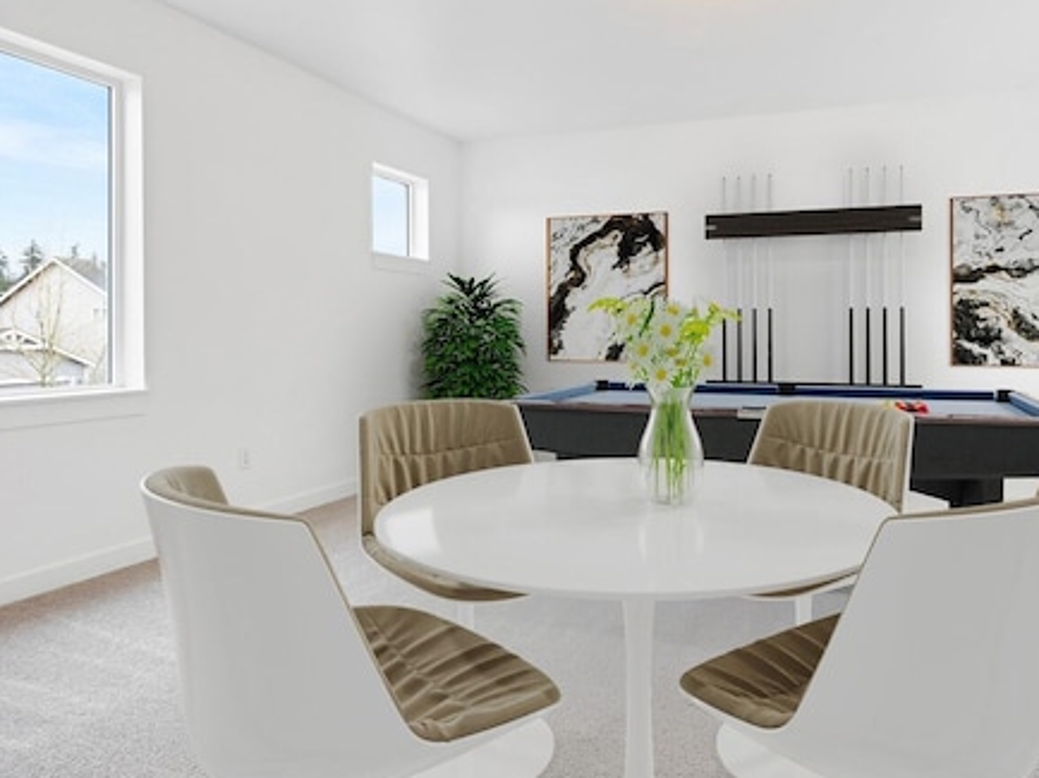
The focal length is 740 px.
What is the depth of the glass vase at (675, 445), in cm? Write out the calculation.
Opposite edges: (671, 386), (670, 505)
Actual size ~ 25.6 cm
Apparent size = sqrt((671 - 670)**2 + (505 - 386)**2) = 119 px
Depth = focal length * actual size / apparent size = 740 * 25.6 / 119 = 159.2 cm
